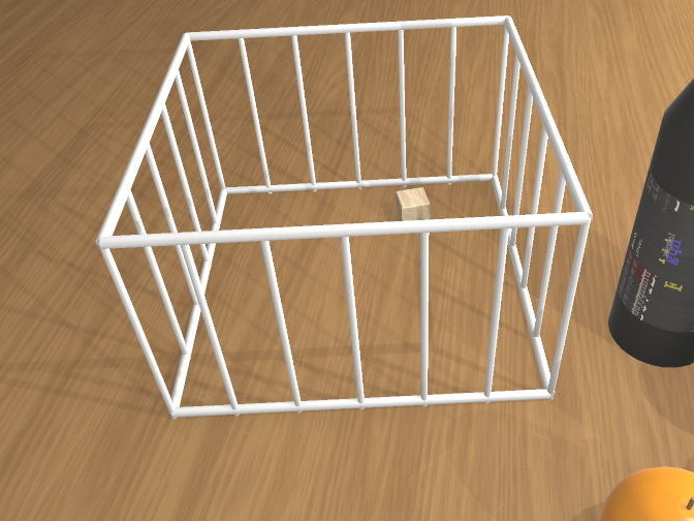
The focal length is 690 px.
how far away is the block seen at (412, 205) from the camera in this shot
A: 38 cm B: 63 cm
B: 63 cm
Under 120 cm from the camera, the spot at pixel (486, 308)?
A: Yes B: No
A: Yes
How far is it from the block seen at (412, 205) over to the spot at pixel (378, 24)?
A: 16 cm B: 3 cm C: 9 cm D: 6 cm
A: 16 cm
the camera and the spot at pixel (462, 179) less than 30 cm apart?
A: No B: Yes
A: No
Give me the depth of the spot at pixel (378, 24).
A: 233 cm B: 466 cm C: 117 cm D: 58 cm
D: 58 cm
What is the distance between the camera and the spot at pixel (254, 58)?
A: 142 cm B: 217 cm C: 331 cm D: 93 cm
D: 93 cm
